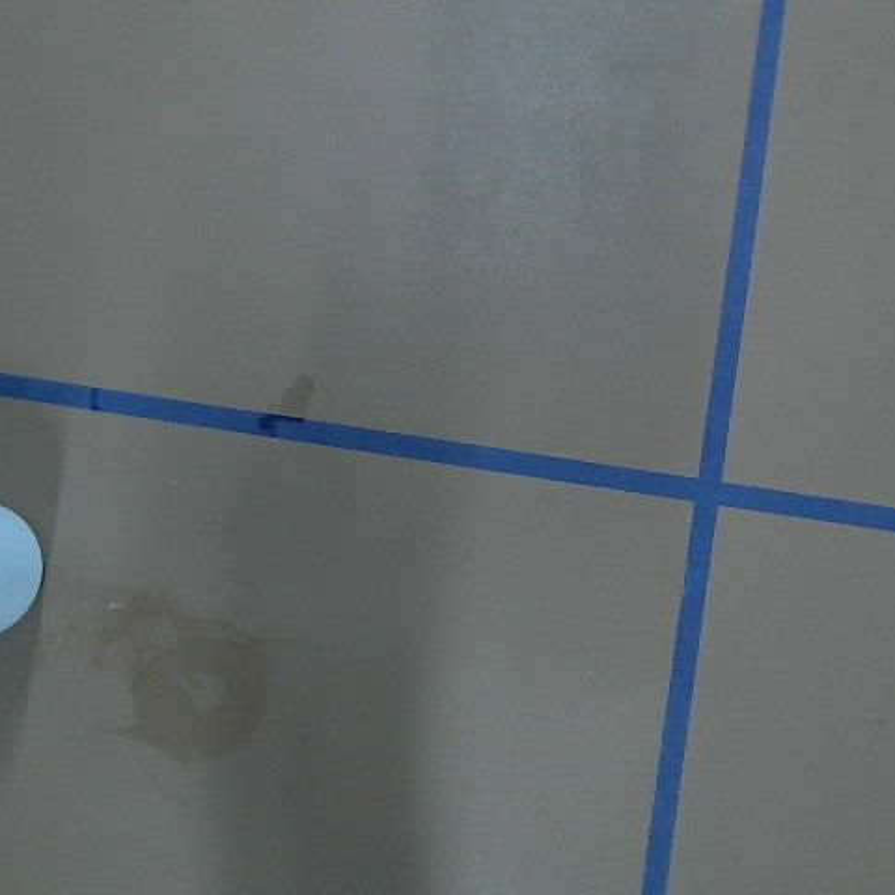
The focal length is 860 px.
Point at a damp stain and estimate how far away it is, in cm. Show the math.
Position in the image: (194, 672)
Edge pixels: (89, 638), (262, 720)
Apparent span = sqrt((262 - 89)^2 + (720 - 638)^2) = 191 px
Real span: about 8.2 cm
Depth = focal length * real span / apparent span = 860 * 8.2 / 191 = 36.9 cm
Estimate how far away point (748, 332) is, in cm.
36.9
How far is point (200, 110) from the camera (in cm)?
38.0
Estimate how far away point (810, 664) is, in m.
0.359
